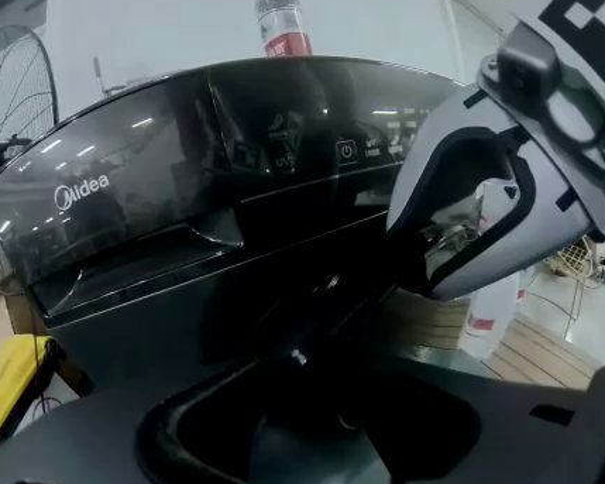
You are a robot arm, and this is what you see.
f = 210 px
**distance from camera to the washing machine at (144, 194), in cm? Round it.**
13 centimeters.

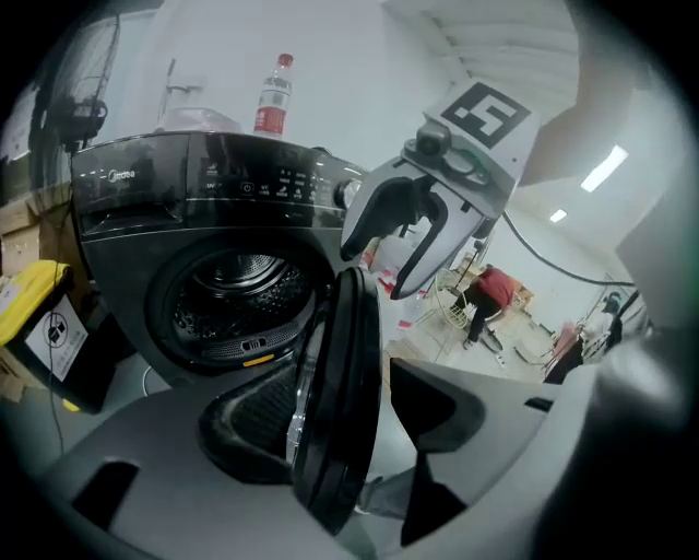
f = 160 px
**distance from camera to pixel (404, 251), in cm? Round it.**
142 centimeters.

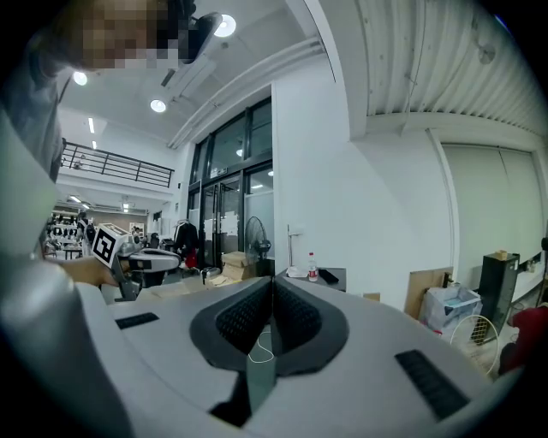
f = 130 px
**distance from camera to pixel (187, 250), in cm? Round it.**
291 centimeters.

